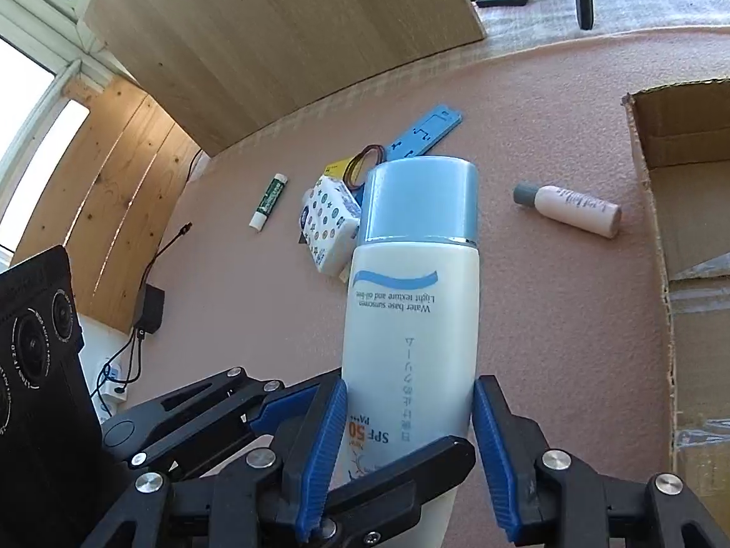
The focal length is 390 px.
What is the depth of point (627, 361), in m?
0.180
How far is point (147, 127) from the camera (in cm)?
59.9
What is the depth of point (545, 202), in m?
0.227
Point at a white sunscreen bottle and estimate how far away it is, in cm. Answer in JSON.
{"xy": [410, 338], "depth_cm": 11.4}
